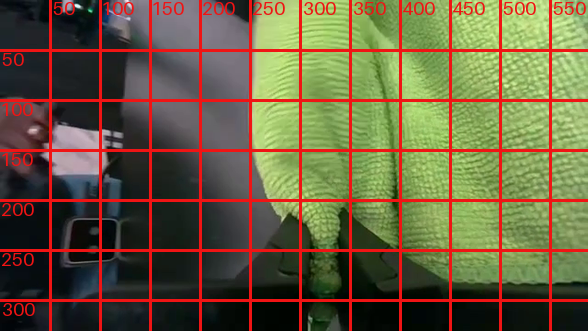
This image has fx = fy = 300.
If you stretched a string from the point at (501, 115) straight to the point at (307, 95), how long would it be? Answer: Approximately 6.5 cm
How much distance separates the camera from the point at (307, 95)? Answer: Approximately 10.9 cm
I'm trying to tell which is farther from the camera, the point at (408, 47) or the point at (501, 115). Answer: The point at (408, 47)
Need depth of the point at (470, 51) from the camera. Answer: Approximately 10.4 cm
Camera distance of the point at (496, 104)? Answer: Approximately 9.8 cm
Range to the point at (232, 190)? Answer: Approximately 19.8 cm
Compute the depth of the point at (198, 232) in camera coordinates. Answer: Approximately 22.1 cm
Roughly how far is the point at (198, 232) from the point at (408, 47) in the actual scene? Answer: Approximately 18.2 cm
